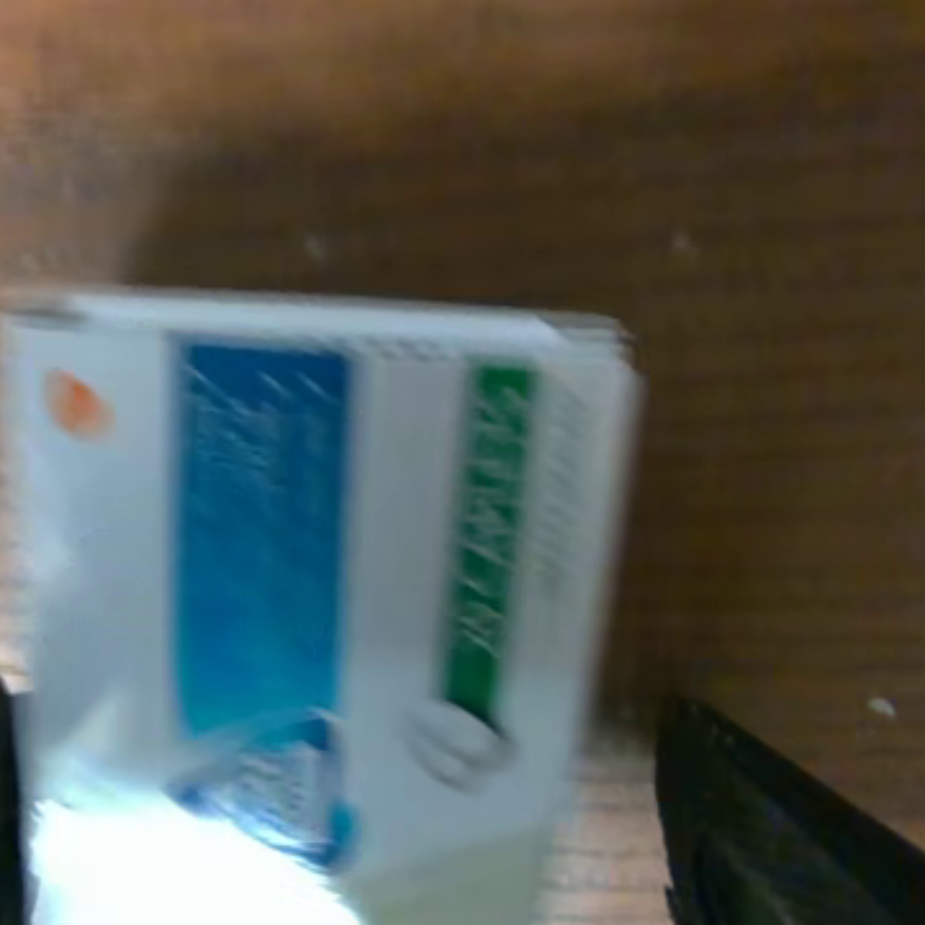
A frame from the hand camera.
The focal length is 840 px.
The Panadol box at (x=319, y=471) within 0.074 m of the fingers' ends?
yes
